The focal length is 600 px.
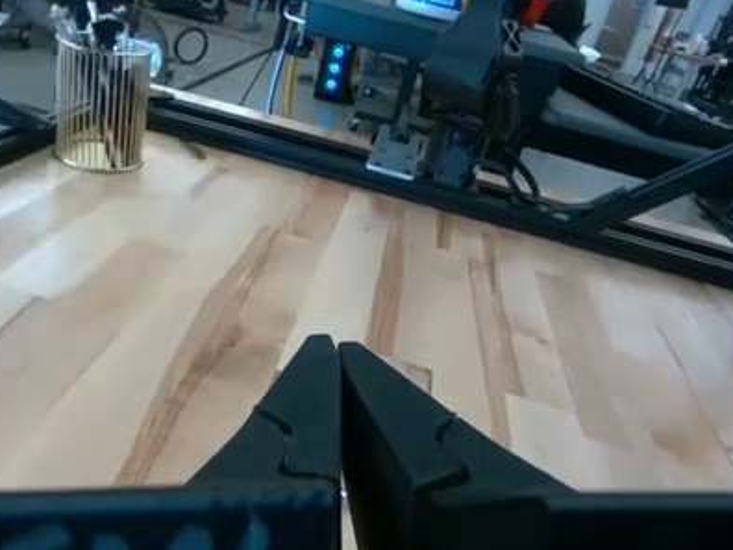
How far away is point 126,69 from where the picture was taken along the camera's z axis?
470mm

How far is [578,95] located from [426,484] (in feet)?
3.452

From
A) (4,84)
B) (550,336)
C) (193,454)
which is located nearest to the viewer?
(193,454)

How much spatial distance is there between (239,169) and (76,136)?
154 millimetres

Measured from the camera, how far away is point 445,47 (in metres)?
0.554

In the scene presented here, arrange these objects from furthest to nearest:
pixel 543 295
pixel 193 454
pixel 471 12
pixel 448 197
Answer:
1. pixel 448 197
2. pixel 471 12
3. pixel 543 295
4. pixel 193 454

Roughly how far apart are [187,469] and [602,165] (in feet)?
2.592

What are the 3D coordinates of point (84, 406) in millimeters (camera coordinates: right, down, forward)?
(-131, 62, 266)

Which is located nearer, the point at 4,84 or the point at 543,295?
the point at 543,295

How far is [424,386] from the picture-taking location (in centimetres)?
35.6

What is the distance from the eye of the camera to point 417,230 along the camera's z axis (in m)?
0.555

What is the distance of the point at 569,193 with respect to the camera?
27.77 inches

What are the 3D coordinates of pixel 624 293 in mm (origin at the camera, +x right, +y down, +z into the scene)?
(222, 16, 554)

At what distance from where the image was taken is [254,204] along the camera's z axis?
51.2 cm

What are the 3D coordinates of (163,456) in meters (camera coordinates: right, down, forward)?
(-0.089, 0.080, 0.256)

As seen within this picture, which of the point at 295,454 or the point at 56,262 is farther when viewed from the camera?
the point at 56,262

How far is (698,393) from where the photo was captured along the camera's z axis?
17.14 inches

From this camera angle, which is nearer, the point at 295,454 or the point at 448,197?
the point at 295,454

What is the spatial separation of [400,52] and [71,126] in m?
0.517

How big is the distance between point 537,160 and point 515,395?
0.612m

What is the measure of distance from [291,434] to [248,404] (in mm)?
241

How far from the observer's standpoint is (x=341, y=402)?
84 millimetres

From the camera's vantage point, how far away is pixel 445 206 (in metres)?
0.613
